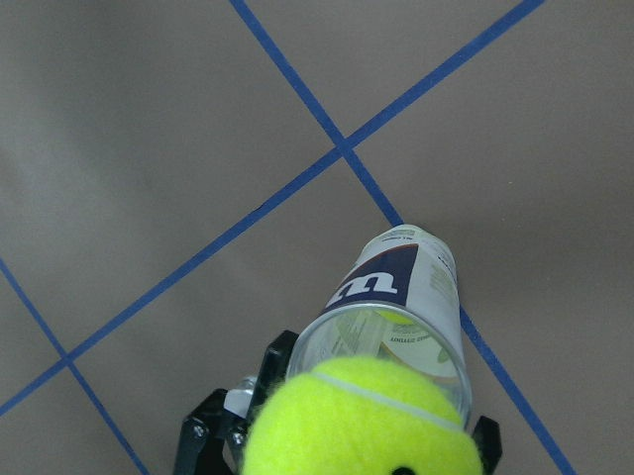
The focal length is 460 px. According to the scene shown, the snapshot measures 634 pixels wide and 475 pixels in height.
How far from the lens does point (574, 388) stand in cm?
36.5

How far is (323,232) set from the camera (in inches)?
15.77

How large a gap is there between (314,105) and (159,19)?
0.162 meters

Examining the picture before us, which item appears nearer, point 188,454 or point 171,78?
point 188,454

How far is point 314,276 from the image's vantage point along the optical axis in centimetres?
41.1

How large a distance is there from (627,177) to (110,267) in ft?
1.532

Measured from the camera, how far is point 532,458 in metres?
0.384

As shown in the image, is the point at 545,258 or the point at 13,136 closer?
the point at 545,258

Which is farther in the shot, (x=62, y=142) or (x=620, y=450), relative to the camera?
(x=62, y=142)

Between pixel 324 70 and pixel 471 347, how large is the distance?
26.0 centimetres

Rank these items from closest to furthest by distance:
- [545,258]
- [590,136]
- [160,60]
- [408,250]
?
[408,250] → [590,136] → [545,258] → [160,60]

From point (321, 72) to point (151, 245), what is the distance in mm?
235

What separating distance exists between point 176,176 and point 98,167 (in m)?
0.088

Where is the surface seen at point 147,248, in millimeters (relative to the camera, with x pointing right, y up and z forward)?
(-170, -13, 456)

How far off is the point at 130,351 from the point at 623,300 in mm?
461

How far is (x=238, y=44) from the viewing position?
15.30 inches

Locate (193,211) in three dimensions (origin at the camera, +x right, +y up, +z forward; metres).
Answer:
(-0.117, 0.023, 0.433)

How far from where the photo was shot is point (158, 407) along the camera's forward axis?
49.3 centimetres

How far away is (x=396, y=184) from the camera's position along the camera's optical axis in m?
0.375

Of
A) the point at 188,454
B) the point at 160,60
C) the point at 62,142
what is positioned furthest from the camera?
the point at 62,142

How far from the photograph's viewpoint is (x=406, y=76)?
14.03 inches

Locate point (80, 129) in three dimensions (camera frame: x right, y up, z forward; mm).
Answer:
(-233, 105, 450)

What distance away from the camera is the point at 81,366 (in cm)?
51.2
